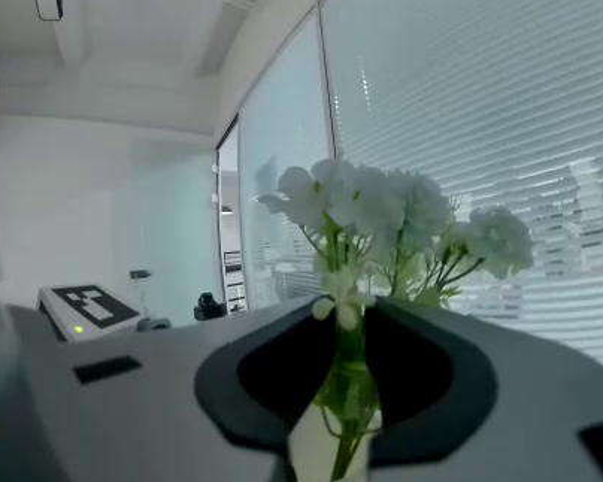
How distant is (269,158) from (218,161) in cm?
163.0

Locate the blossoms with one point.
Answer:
[388, 209]

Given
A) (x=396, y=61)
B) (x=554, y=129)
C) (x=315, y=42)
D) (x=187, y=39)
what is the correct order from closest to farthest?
(x=554, y=129)
(x=396, y=61)
(x=315, y=42)
(x=187, y=39)

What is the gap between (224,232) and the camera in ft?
8.496

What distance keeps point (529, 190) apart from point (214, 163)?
2.872m

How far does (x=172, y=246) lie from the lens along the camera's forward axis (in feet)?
7.958

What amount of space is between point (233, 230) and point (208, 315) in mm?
2022

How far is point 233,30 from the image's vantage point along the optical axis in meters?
1.733

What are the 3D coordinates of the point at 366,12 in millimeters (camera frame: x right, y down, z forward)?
(196, -863, 560)

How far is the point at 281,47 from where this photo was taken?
1.096m

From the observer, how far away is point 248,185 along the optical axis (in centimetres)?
163.6

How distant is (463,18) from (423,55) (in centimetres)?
15.8

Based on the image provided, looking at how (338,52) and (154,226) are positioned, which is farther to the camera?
(154,226)

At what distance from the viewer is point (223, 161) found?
2.530 m

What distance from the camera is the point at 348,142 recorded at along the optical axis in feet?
2.412

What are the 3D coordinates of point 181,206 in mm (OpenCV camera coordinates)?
(-1335, -326, 2467)

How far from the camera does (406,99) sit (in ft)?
1.655
